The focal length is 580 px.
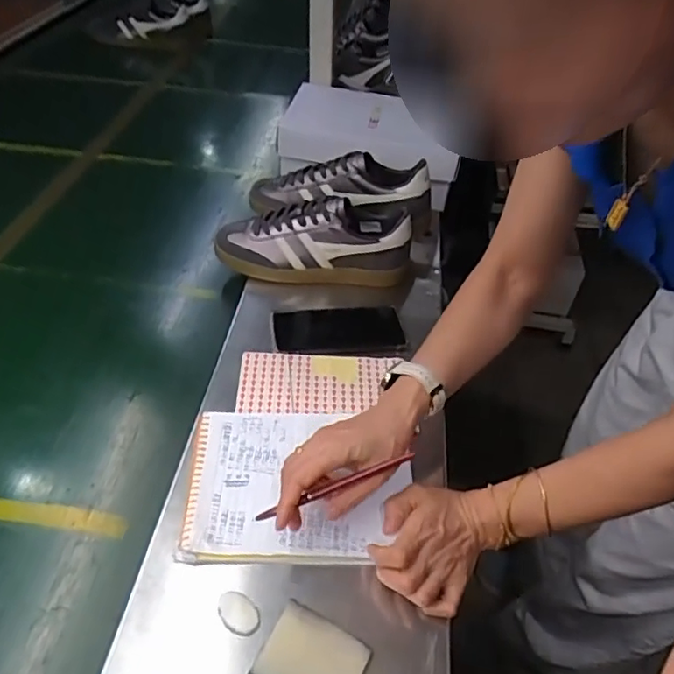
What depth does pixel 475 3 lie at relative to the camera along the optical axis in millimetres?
261

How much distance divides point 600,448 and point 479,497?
0.408ft

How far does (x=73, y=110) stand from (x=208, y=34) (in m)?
0.438

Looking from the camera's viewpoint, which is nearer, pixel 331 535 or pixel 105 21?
pixel 331 535

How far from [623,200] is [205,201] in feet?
2.305

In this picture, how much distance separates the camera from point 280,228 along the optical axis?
769 millimetres

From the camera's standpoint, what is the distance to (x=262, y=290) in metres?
0.809

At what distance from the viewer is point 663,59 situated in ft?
0.893

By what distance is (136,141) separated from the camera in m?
1.378

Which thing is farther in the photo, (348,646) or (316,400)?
(316,400)

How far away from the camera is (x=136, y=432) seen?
0.634 meters

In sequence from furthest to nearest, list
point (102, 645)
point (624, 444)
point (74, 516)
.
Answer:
1. point (74, 516)
2. point (102, 645)
3. point (624, 444)

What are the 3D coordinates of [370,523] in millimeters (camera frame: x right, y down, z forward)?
(31, 173, 537)

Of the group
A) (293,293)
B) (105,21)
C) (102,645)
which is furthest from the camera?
(105,21)

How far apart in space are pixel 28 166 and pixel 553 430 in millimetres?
1471

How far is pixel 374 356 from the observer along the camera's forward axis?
0.706 meters

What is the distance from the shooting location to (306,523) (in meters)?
0.525

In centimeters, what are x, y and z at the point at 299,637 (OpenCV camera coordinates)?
(-2.9, 23.7, 45.9)

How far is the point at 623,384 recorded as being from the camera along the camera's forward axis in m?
0.763

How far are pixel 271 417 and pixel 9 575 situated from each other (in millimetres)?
273

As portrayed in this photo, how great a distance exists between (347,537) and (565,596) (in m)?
0.547

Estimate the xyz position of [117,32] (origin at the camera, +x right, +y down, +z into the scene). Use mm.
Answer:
(-539, -747, 1415)

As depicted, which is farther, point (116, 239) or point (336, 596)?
point (116, 239)
